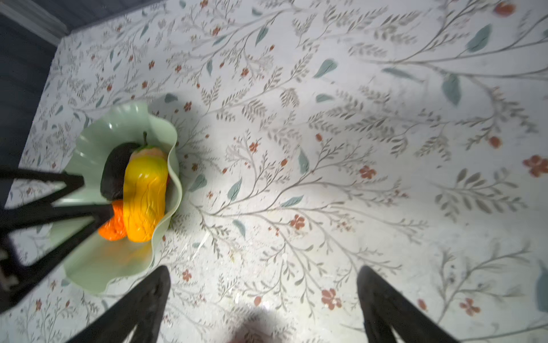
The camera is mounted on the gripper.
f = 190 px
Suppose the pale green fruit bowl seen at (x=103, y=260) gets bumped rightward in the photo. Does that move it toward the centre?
Yes
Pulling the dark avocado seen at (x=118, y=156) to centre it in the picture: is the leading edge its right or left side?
Right
